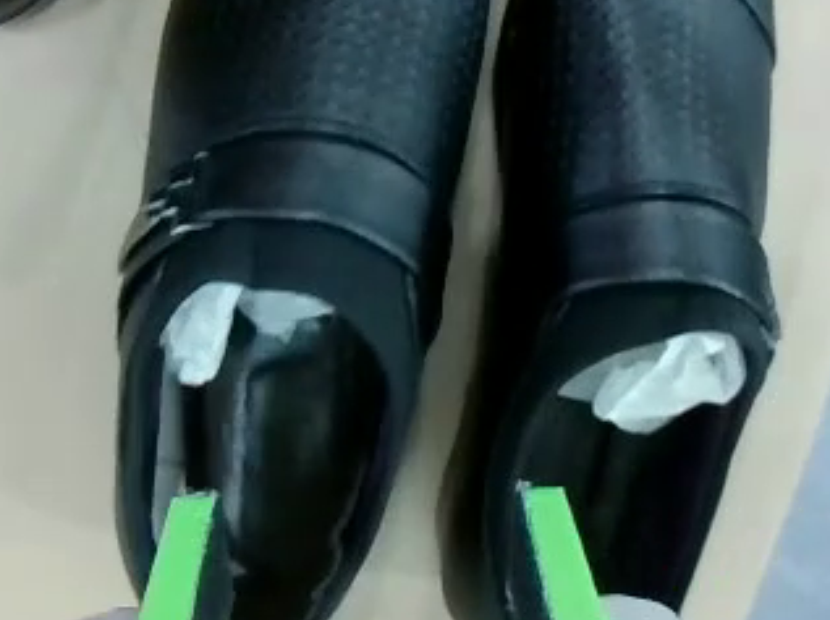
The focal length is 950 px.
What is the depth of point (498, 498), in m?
0.231
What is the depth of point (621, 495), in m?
0.273
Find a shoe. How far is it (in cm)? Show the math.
Location: (325, 22)
Edges: (147, 169), (449, 219)
Size in the image = sqrt((449 - 147)^2 + (219 - 169)^2) = 306 px
Actual size ≈ 7.9 cm
Distance from the camera = focal length * actual size / size in the image = 950 * 7.9 / 306 = 24.5 cm
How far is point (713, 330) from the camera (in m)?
0.208
